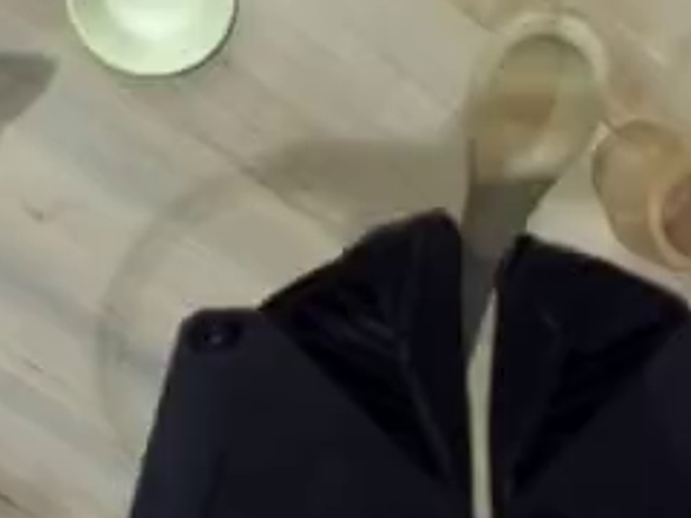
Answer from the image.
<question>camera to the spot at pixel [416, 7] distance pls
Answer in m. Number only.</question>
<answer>0.546</answer>
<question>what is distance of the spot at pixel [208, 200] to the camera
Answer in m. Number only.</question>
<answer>0.547</answer>
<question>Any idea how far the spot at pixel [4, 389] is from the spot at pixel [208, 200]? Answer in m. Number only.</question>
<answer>0.136</answer>
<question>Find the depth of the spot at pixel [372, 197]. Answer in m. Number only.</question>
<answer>0.556</answer>
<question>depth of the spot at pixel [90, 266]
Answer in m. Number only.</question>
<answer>0.546</answer>
